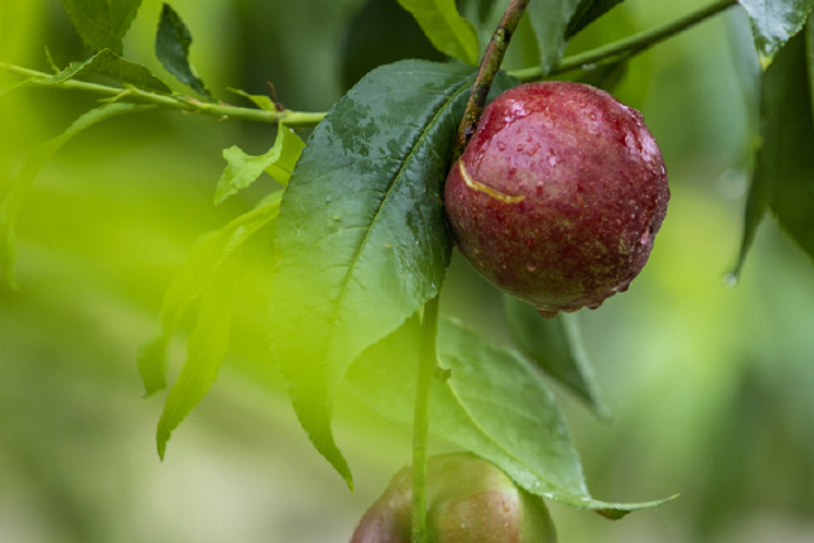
The width across the green leaf at 363,231 works out to 3.9 centimeters.
The estimated depth of the green leaf at 363,231 from the camera is 44.0 centimeters.
